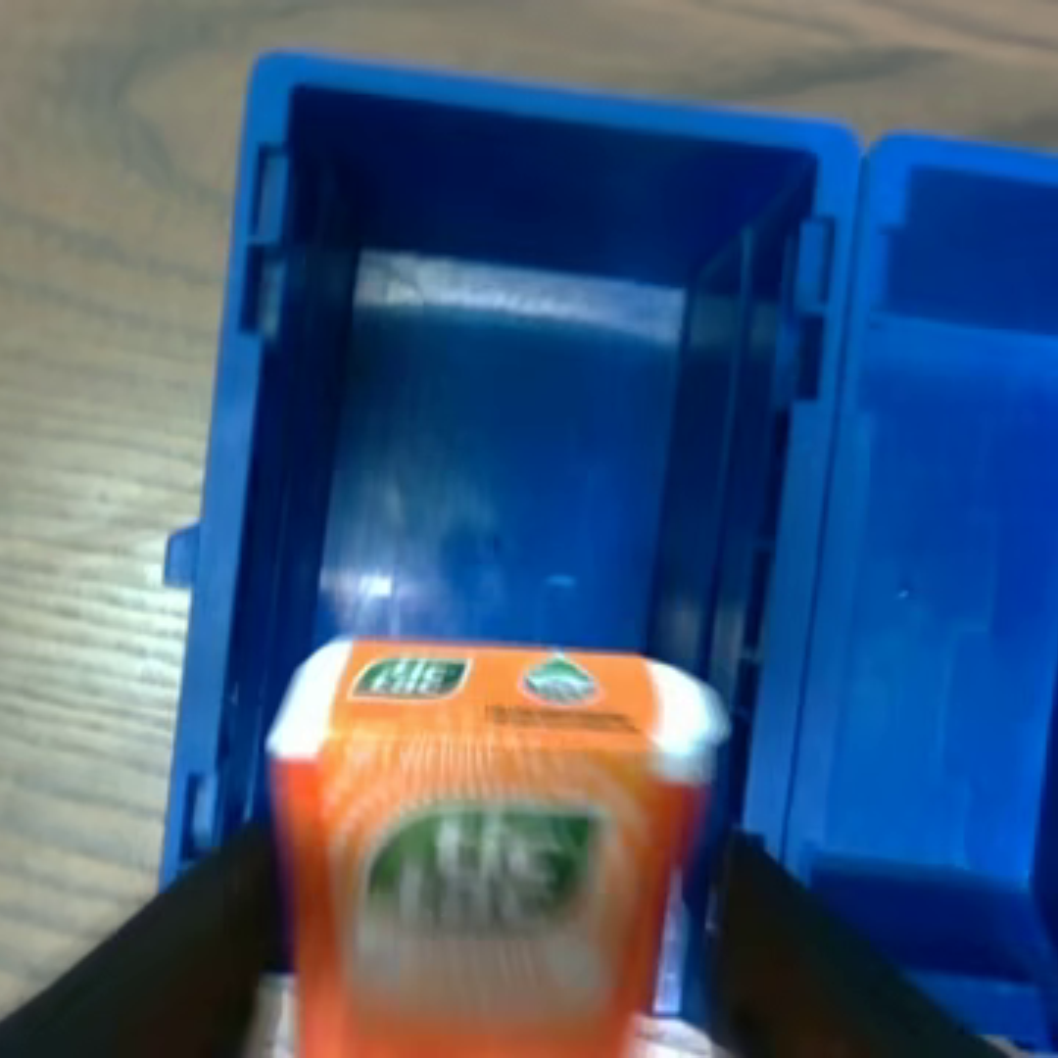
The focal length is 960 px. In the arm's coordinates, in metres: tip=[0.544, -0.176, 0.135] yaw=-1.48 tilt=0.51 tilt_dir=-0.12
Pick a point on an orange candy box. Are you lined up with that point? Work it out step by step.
Orange candy box: at (495, 847)
Where the gripper would land: (475, 884)
Offset right in the image ≈ 0.001 m
Offset up in the image ≈ 0.008 m
Image right, in the arm's axes = (cos(yaw), sin(yaw)) = (cos(-1.48), sin(-1.48)) = (0.091, -0.996)
Image up, in the arm's axes = (-sin(yaw), cos(yaw)) = (0.996, 0.091)
Move = offset right × image right + offset up × image up = 0.001 × (0.091, -0.996) + 0.008 × (0.996, 0.091) = (0.008, 0.000) m
Goal = tip + move = (0.544, -0.176) + (0.008, 0.000) = (0.552, -0.176) m
Length of the move = √(0.008² + 0.000²) = 0.008 m
Lined up (within 0.02 m)? 0.008 < 0.02, so yes
